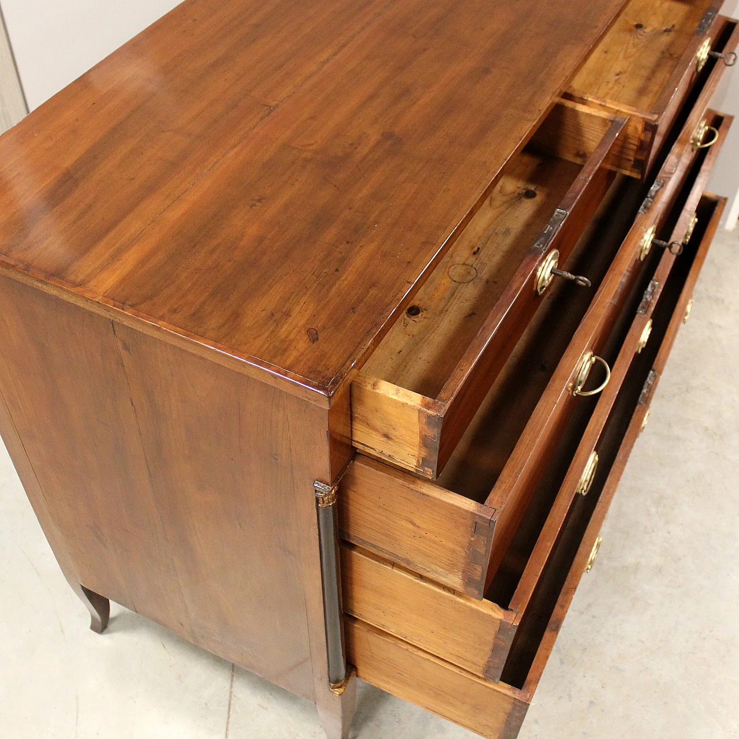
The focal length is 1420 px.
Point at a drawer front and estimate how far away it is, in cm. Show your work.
Pixel: (608, 471)
Edge pixels: (516, 686), (719, 198)
Size in the image = sqrt((719 - 516)**2 + (686 - 198)**2) = 529 px
Actual size ~ 95.7 cm
Distance from the camera = focal length * actual size / size in the image = 1420 * 95.7 / 529 = 256.9 cm
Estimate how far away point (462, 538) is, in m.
1.936
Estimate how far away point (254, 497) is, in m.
2.018
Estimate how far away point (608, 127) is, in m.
2.268
